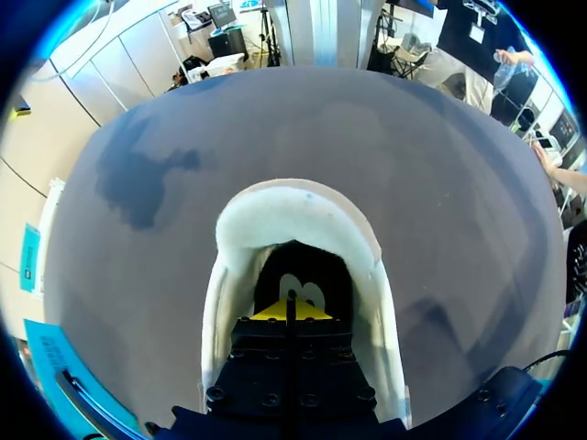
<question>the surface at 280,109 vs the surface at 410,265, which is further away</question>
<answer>the surface at 280,109</answer>
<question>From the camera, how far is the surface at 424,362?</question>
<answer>11 cm</answer>
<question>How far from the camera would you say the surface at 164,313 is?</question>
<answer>15 cm</answer>
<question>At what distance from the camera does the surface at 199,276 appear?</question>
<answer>16 cm</answer>
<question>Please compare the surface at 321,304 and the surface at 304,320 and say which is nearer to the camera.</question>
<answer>the surface at 304,320</answer>
